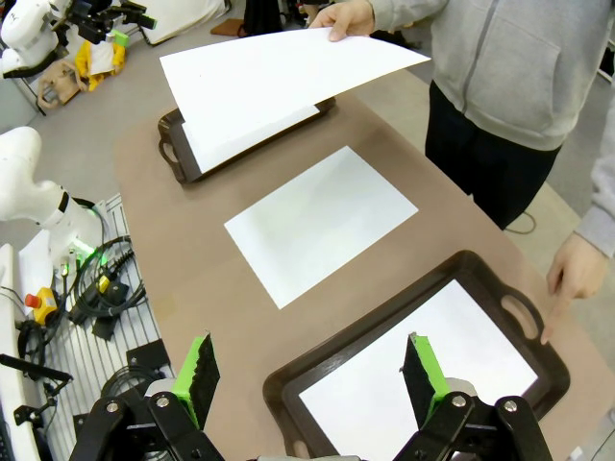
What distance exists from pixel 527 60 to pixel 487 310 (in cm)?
41.1

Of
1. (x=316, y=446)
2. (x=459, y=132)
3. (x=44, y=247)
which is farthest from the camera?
(x=44, y=247)

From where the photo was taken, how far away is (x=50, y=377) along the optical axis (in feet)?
1.788

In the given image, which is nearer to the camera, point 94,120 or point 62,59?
point 94,120

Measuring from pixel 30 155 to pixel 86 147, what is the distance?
2324 millimetres

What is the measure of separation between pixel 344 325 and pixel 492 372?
240 mm

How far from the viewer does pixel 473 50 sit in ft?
1.649

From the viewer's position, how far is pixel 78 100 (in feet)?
9.713

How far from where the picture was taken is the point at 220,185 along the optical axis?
700 mm

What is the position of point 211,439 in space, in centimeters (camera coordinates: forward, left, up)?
(46.3, 15.3, -30.7)

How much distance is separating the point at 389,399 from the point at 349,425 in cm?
6.9

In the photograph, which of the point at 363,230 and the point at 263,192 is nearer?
the point at 363,230

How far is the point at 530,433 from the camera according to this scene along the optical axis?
70mm

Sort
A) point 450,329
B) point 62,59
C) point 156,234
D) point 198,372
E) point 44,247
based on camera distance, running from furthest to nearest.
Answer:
point 62,59 → point 44,247 → point 156,234 → point 450,329 → point 198,372

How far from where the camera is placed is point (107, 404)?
0.085 m

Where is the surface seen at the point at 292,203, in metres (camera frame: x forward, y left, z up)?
(0.647, 0.034, 0.071)

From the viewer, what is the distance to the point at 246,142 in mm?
741

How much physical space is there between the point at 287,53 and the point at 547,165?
616 millimetres

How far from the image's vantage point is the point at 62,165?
2.414m

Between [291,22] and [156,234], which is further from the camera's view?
[291,22]

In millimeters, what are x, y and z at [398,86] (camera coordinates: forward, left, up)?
(2098, -579, 1020)

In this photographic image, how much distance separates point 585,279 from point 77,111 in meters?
3.958

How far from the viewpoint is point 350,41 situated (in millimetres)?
474
